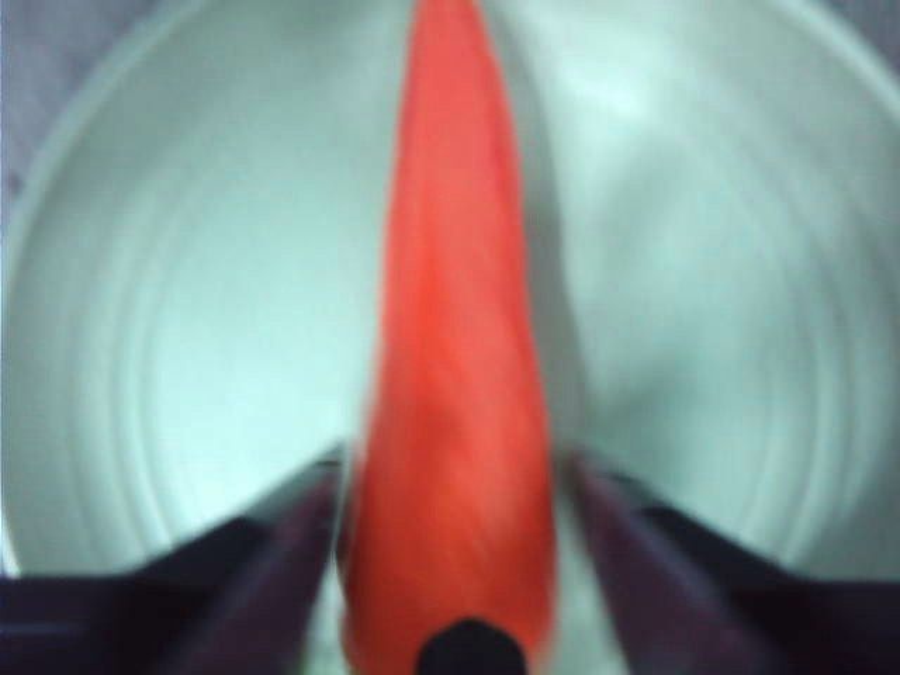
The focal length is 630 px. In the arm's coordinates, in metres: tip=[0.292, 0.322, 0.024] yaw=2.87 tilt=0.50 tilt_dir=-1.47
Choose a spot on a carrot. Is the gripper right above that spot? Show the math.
Carrot: at (450, 350)
Where the gripper would land: (460, 458)
Error right in the image ≈ 0.004 m
Error up in the image ≈ 0.021 m
Image right, in the arm's axes = (cos(yaw), sin(yaw)) = (cos(2.87), sin(2.87)) = (-0.963, 0.268)
Image up, in the arm's axes = (-sin(yaw), cos(yaw)) = (-0.268, -0.963)
Move = error right × image right + error up × image up = 0.004 × (-0.963, 0.268) + 0.021 × (-0.268, -0.963) = (-0.009, -0.019) m
New position = tip + move = (0.292, 0.322) + (-0.009, -0.019) = (0.283, 0.303) m
Distance to move = √((-0.009)² + (-0.019)²) = 0.021 m
Lined up (within 0.02 m)? 0.021 ≥ 0.02, so no
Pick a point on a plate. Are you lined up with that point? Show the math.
Plate: at (169, 281)
Where the gripper would land: (460, 458)
Error right in the image ≈ -0.078 m
Error up in the image ≈ 0.042 m
Image right, in the arm's axes = (cos(yaw), sin(yaw)) = (cos(2.87), sin(2.87)) = (-0.963, 0.268)
Image up, in the arm's axes = (-sin(yaw), cos(yaw)) = (-0.268, -0.963)
Move = error right × image right + error up × image up = -0.078 × (-0.963, 0.268) + 0.042 × (-0.268, -0.963) = (0.064, -0.061) m
New position = tip + move = (0.292, 0.322) + (0.064, -0.061) = (0.356, 0.261) m
Distance to move = √(0.064² + (-0.061)²) = 0.088 m
Lined up (within 0.02 m)? 0.088 ≥ 0.02, so no
